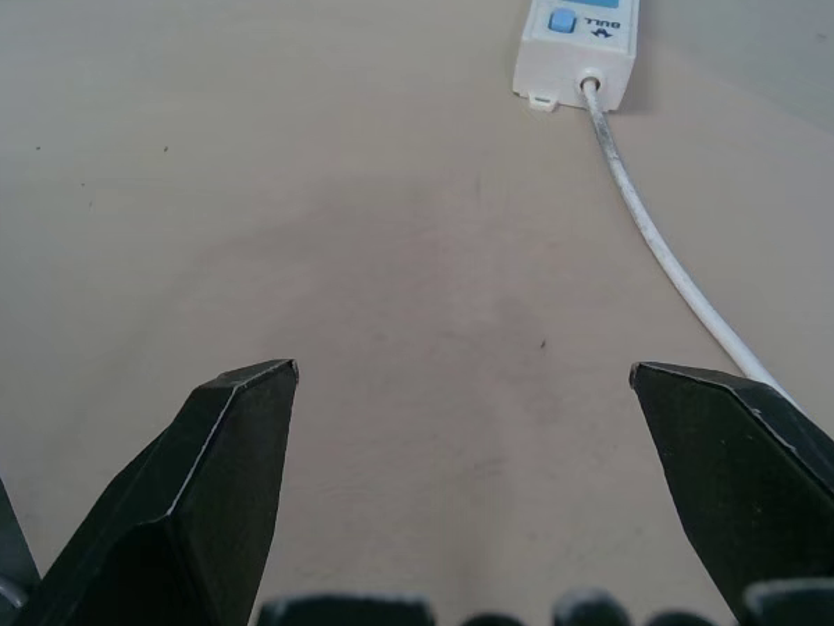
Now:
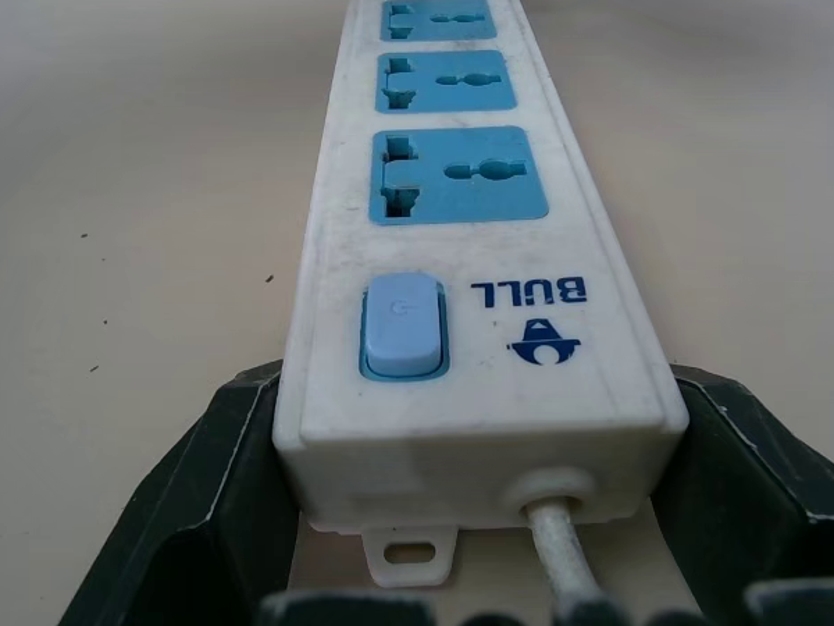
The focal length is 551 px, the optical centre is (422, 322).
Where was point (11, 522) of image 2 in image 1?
[72, 259]
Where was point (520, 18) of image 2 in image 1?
out of view
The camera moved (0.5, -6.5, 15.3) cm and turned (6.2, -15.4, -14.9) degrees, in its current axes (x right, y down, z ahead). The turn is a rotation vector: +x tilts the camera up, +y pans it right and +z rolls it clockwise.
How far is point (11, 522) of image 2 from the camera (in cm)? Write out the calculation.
Same point in image 1: (72, 259)
Lens distortion: small
Without the rotation = (72, 259) rotated by (-6.2, 15.4, 14.9) degrees = (271, 263)
Shift in x = 271 − 11 = 260 px
Pixels from centre = 271 − 422 = -151 px
Depth = (focal length × move right − pixels from centre × move ahead) ÷ shift = (551 × 0.5 − (-151) × 15.3) ÷ 260 = (275.5 − (-2310.3)) ÷ 260 = 2585.8 ÷ 260 = 9.9 cm
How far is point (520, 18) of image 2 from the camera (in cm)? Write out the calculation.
Same point in image 1: out of view, so can't triangulate
Estimated depth ≈ 15.9 cm
